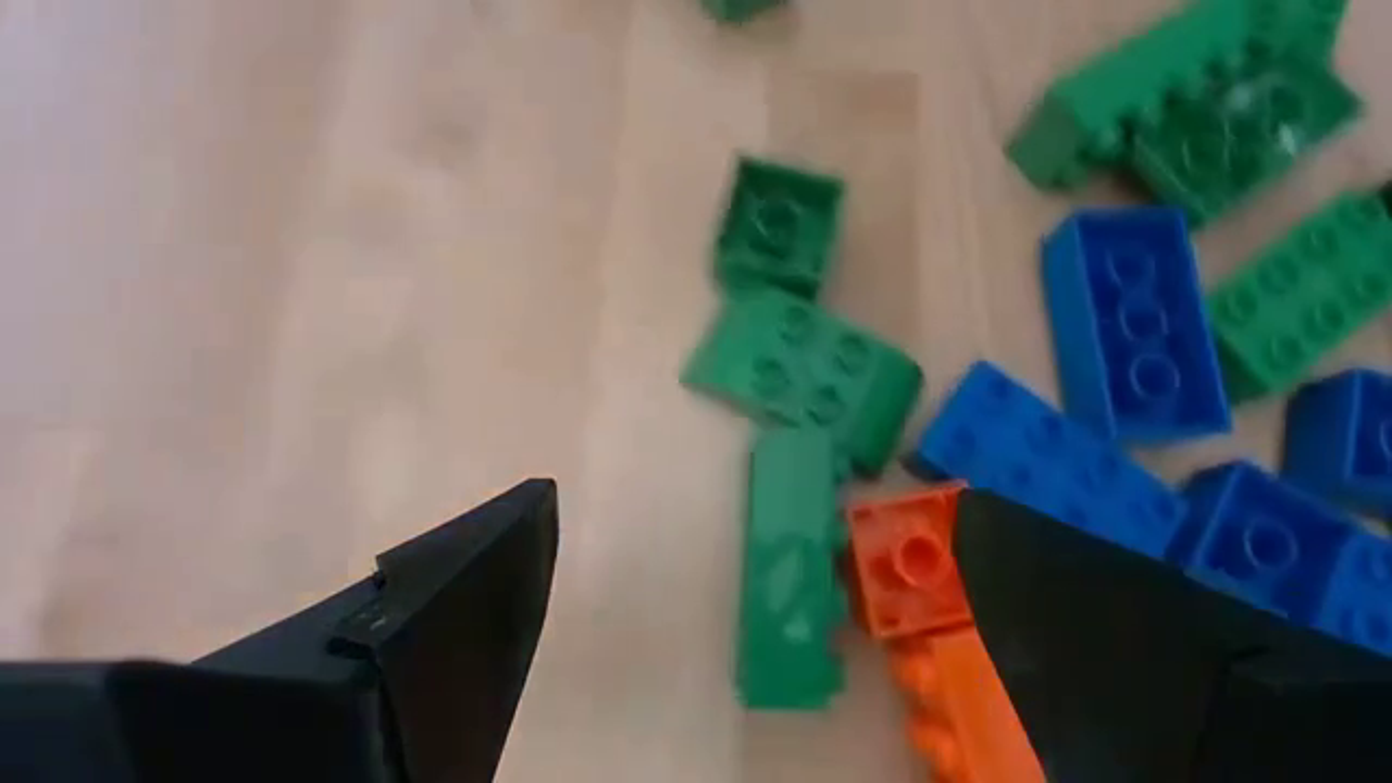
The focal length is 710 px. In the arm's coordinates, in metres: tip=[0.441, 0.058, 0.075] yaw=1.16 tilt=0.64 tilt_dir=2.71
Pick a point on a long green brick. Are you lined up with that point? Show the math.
Long green brick: at (788, 570)
Where the gripper would land if lowered straight down: (741, 550)
Gap right in the image ≈ 0.011 m
Gap up in the image ≈ -0.005 m
Image right, in the arm's axes = (cos(yaw), sin(yaw)) = (cos(1.16), sin(1.16)) = (0.399, 0.917)
Image up, in the arm's axes = (-sin(yaw), cos(yaw)) = (-0.917, 0.399)
Move = gap right × image right + gap up × image up = 0.011 × (0.399, 0.917) + (-0.005) × (-0.917, 0.399) = (0.009, 0.008) m
Target = tip + move = (0.441, 0.058) + (0.009, 0.008) = (0.450, 0.066) m
Length of the move = √(0.009² + 0.008²) = 0.012 m
Lined up (within 0.02 m)? 0.012 < 0.02, so yes
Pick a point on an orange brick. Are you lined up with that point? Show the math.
Orange brick: at (925, 599)
Where the gripper would land if lowered straight down: (741, 550)
Gap right in the image ≈ 0.045 m
Gap up in the image ≈ -0.011 m
Image right, in the arm's axes = (cos(yaw), sin(yaw)) = (cos(1.16), sin(1.16)) = (0.399, 0.917)
Image up, in the arm's axes = (-sin(yaw), cos(yaw)) = (-0.917, 0.399)
Move = gap right × image right + gap up × image up = 0.045 × (0.399, 0.917) + (-0.011) × (-0.917, 0.399) = (0.028, 0.037) m
Target = tip + move = (0.441, 0.058) + (0.028, 0.037) = (0.469, 0.095) m
Length of the move = √(0.028² + 0.037²) = 0.046 m
Lined up (within 0.02 m)? 0.046 ≥ 0.02, so no
